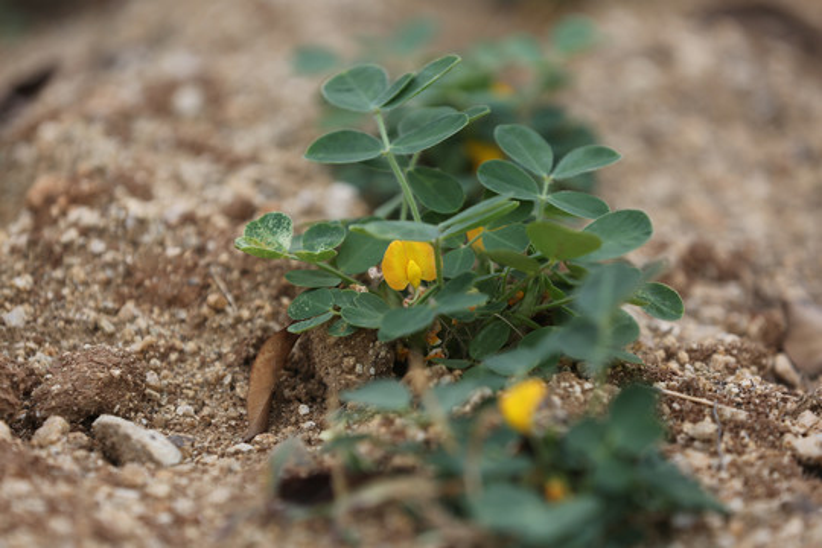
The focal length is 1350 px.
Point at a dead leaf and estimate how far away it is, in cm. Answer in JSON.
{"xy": [267, 379], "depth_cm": 40.2}
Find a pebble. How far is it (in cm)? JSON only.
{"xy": [133, 442], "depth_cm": 36.4}
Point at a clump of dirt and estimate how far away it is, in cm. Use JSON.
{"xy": [90, 385], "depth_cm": 38.3}
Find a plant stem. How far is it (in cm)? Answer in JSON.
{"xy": [396, 168], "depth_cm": 38.7}
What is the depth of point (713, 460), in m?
0.354
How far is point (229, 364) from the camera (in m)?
0.416
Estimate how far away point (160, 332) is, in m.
0.422
